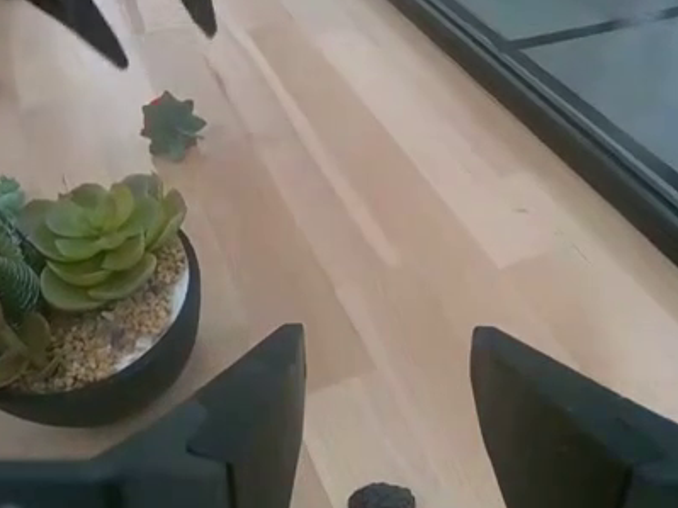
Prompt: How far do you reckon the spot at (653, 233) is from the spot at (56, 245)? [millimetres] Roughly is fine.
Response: 327

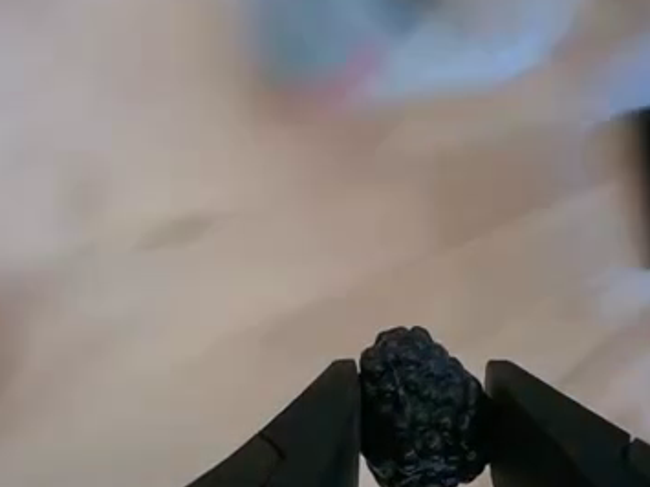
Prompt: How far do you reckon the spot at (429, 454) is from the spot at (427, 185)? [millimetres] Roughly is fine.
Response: 189

